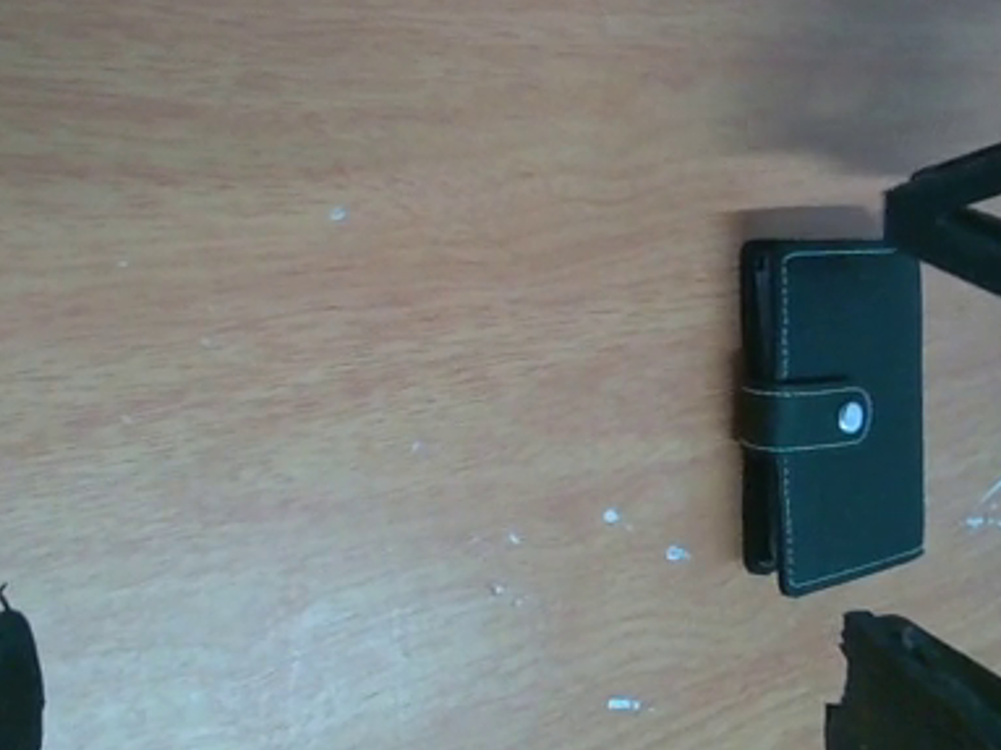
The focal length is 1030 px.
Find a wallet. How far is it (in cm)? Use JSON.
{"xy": [832, 307], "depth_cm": 30.8}
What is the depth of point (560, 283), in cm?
27.8
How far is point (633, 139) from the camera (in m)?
0.291
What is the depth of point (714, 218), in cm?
30.8
